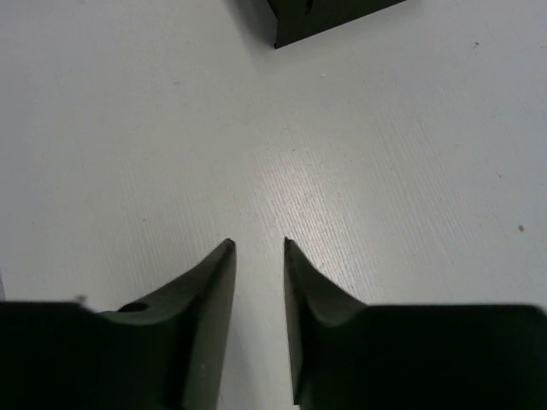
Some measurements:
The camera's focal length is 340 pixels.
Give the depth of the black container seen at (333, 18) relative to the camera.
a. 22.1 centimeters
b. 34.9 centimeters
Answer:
b. 34.9 centimeters
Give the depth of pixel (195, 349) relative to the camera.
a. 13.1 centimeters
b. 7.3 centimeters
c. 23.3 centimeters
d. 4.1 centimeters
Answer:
b. 7.3 centimeters
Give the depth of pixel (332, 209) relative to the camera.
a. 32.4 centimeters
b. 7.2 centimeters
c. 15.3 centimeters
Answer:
a. 32.4 centimeters
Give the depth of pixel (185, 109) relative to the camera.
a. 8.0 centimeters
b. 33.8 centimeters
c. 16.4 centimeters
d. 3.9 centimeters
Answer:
b. 33.8 centimeters
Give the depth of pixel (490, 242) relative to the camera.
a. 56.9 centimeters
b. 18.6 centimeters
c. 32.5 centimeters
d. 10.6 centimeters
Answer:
c. 32.5 centimeters
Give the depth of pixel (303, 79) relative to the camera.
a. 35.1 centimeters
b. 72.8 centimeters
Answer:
a. 35.1 centimeters
